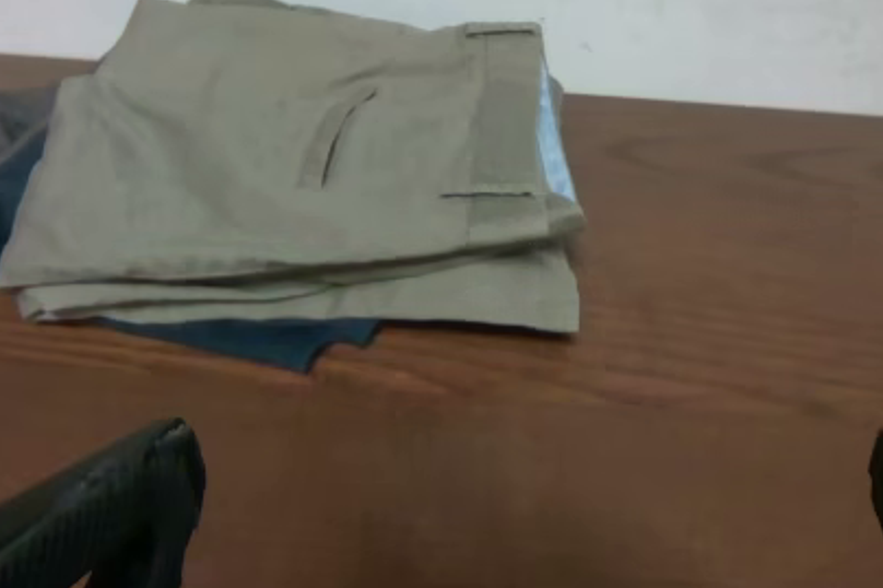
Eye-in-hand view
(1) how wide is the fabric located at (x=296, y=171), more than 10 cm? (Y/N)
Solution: Y
